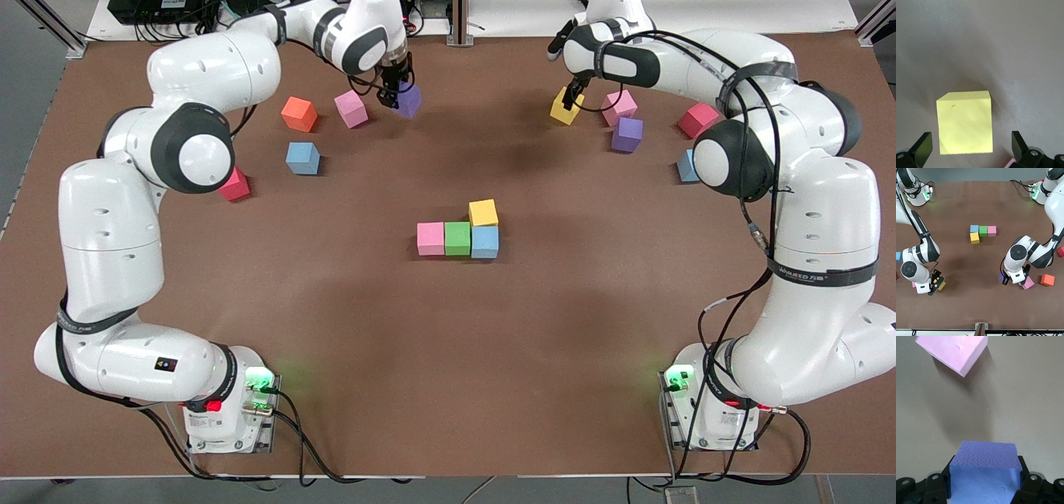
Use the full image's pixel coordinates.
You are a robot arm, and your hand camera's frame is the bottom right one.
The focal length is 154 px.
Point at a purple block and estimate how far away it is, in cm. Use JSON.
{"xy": [984, 470], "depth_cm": 12.3}
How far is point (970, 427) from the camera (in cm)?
24.8
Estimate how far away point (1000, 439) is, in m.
0.256
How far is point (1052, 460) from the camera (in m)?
0.270
